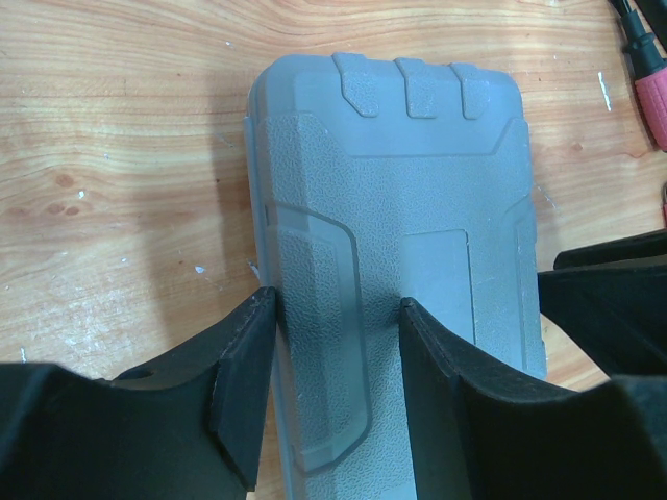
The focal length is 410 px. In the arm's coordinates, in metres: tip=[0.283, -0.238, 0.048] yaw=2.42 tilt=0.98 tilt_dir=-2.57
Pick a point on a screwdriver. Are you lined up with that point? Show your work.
Screwdriver: at (649, 67)
Going straight down, the gripper lands at: (337, 304)
Gap right in the picture ≈ 0.225 m
Gap up in the picture ≈ 0.151 m
Picture right, in the arm's axes = (cos(yaw), sin(yaw)) = (cos(2.42), sin(2.42)) = (-0.751, 0.661)
Picture up, in the arm's axes = (-sin(yaw), cos(yaw)) = (-0.661, -0.751)
Move = gap right · picture right + gap up · picture up = 0.225 · (-0.751, 0.661) + 0.151 · (-0.661, -0.751) = (-0.269, 0.035) m
Goal = tip + move = (0.283, -0.238) + (-0.269, 0.035) = (0.014, -0.203) m
Length of the move = √((-0.269)² + 0.035²) = 0.271 m
Lined up (within 0.02 m)? 0.271 ≥ 0.02, so no
